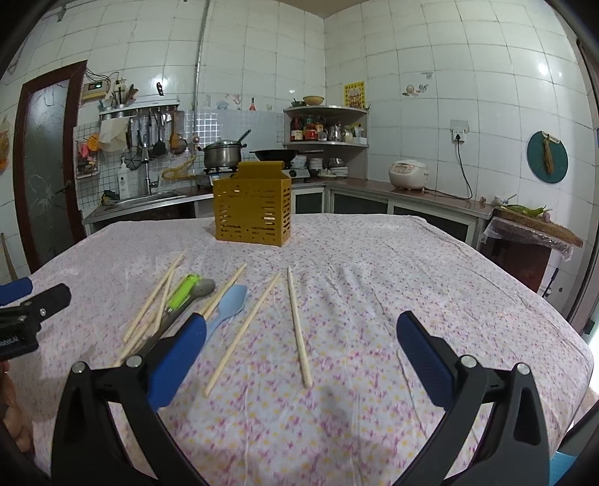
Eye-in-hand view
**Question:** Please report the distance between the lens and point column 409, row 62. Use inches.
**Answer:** 49.2 in

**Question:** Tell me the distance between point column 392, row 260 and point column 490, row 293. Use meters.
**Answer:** 0.184 m

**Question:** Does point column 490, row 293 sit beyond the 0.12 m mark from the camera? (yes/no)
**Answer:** yes

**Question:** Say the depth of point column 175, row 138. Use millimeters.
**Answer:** 1284 mm

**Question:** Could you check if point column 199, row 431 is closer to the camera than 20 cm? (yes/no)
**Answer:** yes

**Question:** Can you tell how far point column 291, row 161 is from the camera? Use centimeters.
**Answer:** 159.6 cm

